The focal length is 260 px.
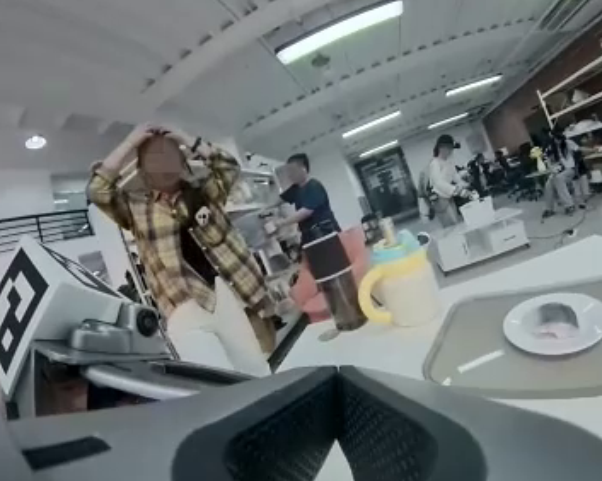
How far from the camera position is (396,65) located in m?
3.19

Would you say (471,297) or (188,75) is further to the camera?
(188,75)

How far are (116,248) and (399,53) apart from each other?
7758 mm

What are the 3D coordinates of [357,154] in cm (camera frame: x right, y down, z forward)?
(110.9, -175.3, 496.0)

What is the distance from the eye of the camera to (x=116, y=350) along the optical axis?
14.3 cm

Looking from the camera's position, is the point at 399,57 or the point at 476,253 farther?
the point at 399,57

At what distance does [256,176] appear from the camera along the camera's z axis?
2905 millimetres

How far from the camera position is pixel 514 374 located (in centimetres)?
22.6

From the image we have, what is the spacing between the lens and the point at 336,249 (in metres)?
0.55

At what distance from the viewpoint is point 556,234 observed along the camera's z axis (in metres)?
1.97

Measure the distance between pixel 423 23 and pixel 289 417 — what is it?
386.4 cm

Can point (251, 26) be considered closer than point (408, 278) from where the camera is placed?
No

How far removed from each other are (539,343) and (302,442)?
1.146ft

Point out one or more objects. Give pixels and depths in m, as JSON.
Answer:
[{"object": "plate", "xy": [560, 324], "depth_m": 0.240}]

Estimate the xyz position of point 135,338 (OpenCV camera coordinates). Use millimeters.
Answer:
(-117, 67, 162)

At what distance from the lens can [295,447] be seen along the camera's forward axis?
0.274ft

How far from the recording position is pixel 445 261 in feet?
7.87

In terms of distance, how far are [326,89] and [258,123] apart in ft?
4.02
